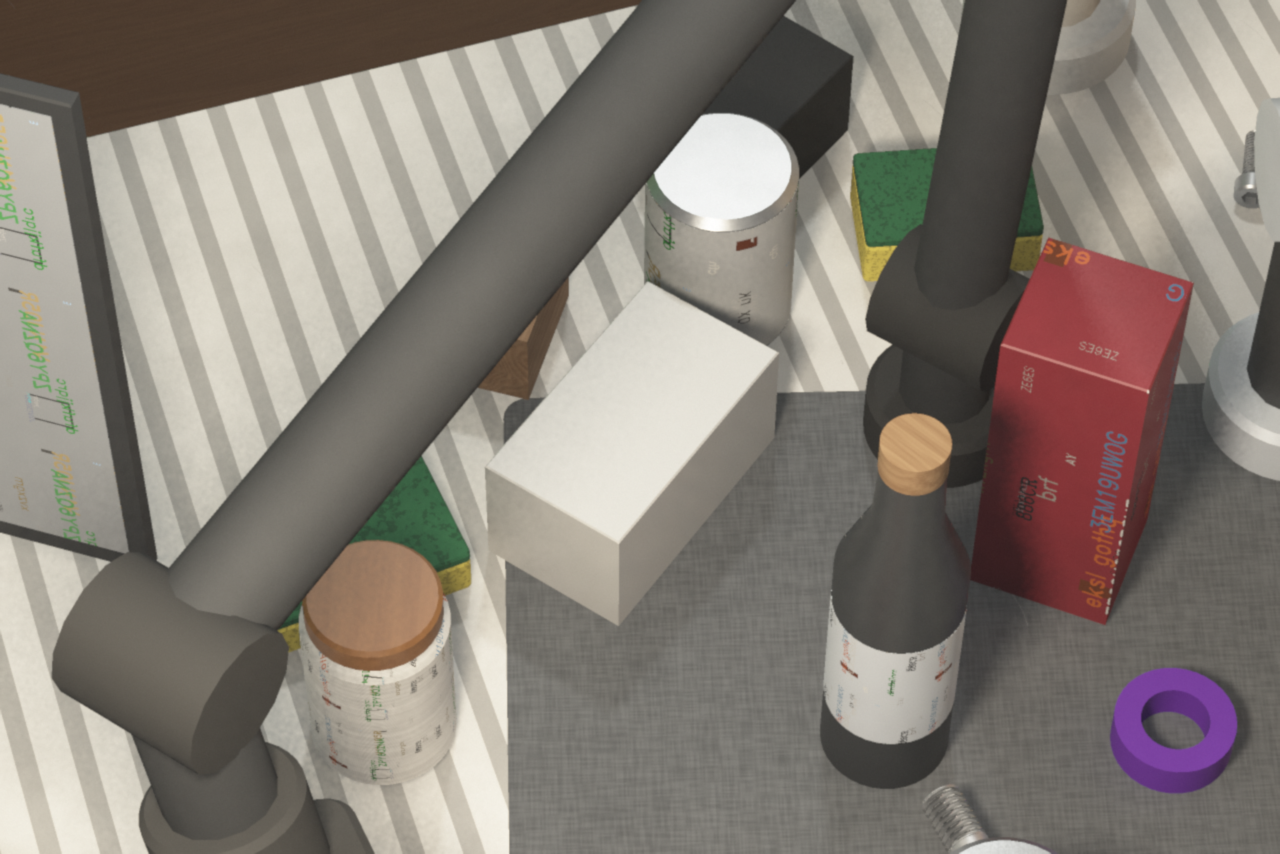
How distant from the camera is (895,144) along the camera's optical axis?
2010 millimetres

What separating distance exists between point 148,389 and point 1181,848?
1.817ft

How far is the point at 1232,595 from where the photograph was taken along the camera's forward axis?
184.5 centimetres

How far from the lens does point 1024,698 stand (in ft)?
5.941

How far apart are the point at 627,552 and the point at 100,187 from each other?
0.381 meters

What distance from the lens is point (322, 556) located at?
138.9cm

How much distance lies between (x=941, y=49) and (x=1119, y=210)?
139 millimetres

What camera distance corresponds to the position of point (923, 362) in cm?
182.9

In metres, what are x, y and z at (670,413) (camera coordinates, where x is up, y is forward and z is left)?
(0.006, 1.819, -0.014)

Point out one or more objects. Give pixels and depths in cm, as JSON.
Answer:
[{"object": "can", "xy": [726, 223], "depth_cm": 183.8}]

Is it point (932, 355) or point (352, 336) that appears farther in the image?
point (352, 336)

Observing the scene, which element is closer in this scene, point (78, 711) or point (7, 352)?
point (7, 352)

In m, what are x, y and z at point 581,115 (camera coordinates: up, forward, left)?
(0.114, 1.419, 0.021)

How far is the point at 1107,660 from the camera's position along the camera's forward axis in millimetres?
1823

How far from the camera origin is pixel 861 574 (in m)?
1.665

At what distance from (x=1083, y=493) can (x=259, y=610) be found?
1.676ft

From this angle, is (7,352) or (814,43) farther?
(814,43)

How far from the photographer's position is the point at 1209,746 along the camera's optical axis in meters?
1.774
